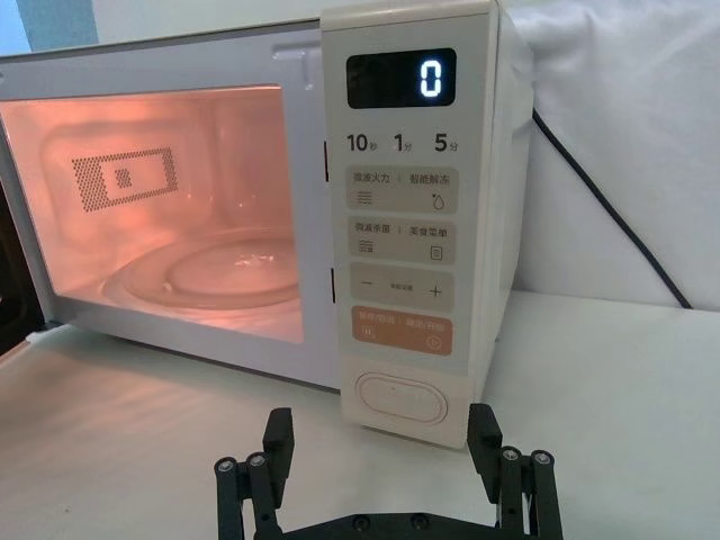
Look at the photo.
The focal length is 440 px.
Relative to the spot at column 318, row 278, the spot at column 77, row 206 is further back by 7.1 inches.
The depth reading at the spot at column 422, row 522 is 5.0 inches.
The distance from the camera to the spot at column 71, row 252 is 17.3 inches.
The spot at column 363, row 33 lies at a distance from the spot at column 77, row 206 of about 14.7 inches.
